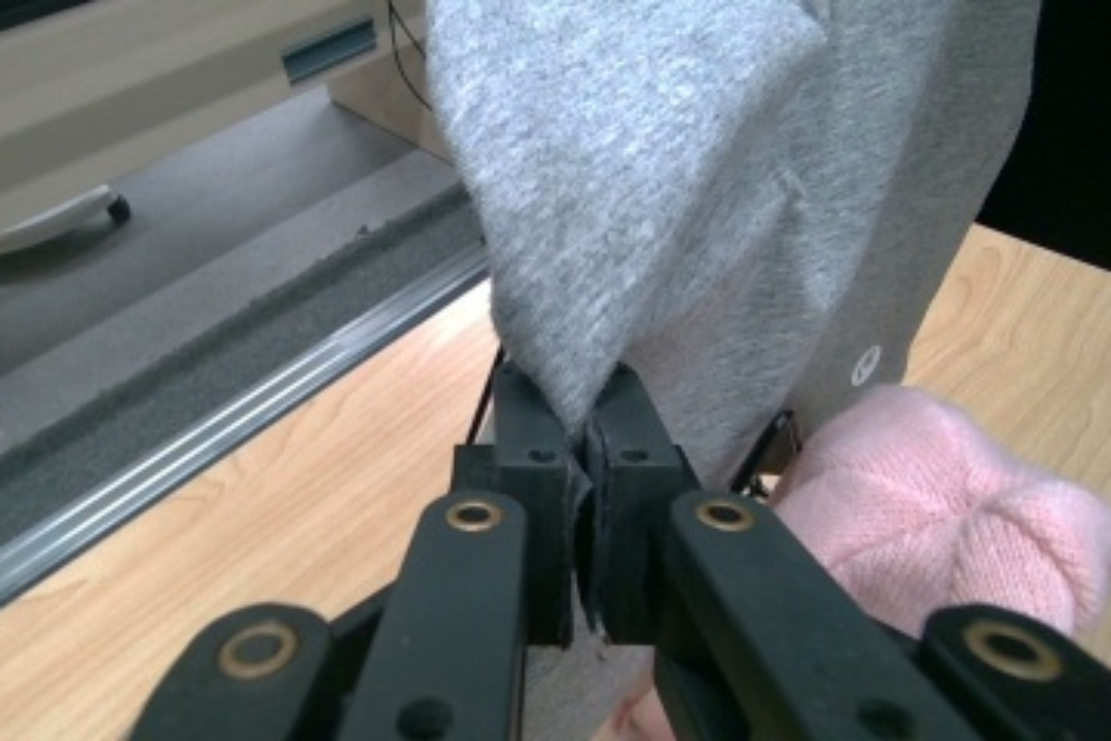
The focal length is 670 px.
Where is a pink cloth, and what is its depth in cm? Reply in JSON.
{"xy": [939, 526], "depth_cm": 13.3}
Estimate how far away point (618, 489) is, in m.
0.08
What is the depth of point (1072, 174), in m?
1.06
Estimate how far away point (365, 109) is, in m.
1.82
